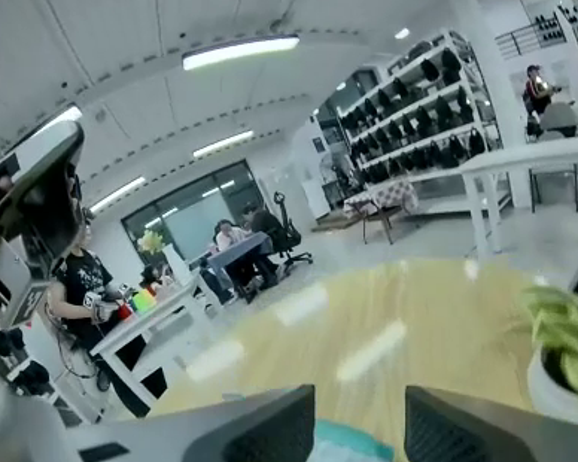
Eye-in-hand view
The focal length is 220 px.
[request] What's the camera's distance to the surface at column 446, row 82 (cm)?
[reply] 178.7
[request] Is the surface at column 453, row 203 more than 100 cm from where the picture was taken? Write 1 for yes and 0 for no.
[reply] 1
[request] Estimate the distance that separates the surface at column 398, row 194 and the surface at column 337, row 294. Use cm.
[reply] 256.2
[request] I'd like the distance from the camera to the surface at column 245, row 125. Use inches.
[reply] 188.4
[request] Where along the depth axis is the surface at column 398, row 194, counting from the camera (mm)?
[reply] 2554
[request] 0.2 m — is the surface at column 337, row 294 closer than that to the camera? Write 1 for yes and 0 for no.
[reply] 0
